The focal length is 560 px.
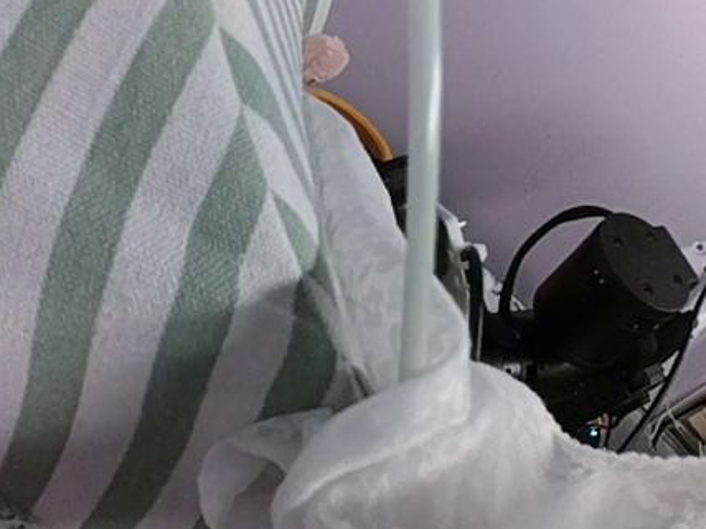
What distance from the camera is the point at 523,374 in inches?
10.85

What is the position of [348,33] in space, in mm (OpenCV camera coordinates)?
(-9, -334, 769)

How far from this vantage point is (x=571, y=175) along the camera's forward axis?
0.726 m

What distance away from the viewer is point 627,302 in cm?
22.6

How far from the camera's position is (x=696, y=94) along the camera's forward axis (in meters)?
0.610

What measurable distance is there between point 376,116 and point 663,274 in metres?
0.619

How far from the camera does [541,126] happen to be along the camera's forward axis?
0.715m

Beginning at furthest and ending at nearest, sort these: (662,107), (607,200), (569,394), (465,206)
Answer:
(465,206) > (607,200) > (662,107) > (569,394)

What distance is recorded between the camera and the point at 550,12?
25.41 inches

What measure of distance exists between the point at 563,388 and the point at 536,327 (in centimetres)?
3.9

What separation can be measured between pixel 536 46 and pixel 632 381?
525 mm

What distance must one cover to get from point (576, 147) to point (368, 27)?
13.36 inches

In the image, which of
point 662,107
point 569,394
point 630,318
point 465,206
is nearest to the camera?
point 630,318

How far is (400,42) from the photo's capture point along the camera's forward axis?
0.745 meters

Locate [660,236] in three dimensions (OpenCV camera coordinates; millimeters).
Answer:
(155, -12, 254)

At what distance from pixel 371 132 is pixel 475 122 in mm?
150

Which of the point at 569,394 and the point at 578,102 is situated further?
the point at 578,102

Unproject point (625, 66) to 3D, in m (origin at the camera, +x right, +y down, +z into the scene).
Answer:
(0.353, -0.252, 0.635)

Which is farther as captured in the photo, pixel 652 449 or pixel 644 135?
pixel 652 449

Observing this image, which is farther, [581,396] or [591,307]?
[581,396]

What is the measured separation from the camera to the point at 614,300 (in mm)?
230

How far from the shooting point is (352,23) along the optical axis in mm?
761

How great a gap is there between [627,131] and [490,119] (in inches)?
7.49
